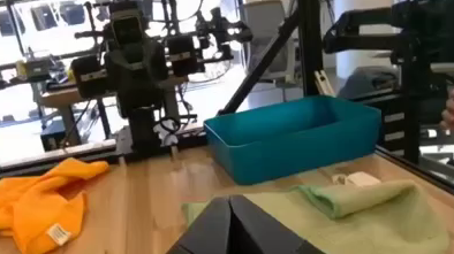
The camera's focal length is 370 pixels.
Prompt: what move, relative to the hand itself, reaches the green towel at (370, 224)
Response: 7.1 in right, 6.3 in down, 9.9 in forward

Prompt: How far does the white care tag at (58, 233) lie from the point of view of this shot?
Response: 18.8 in

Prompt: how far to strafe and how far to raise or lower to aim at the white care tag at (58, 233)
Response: 7.2 in left, 8.3 in down

